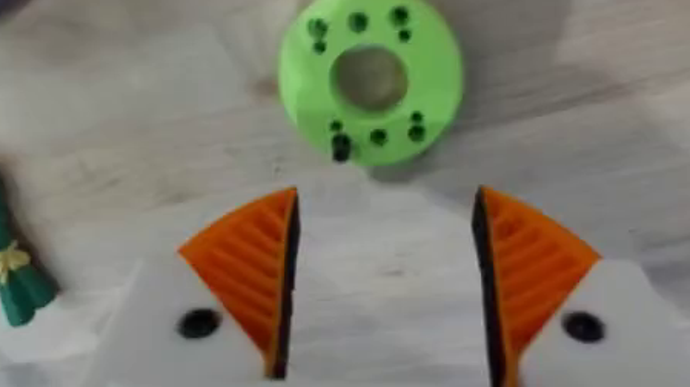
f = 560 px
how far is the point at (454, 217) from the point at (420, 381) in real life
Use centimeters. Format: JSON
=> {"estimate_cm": 12.1}
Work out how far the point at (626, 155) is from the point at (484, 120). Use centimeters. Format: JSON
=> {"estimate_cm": 7.4}
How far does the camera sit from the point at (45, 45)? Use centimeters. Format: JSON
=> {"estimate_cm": 30.7}
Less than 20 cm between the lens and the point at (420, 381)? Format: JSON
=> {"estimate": false}
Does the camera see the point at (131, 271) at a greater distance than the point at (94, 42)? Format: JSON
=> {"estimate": true}
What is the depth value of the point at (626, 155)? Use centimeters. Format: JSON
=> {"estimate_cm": 27.9}
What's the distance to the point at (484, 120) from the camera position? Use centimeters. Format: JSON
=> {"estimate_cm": 28.3}
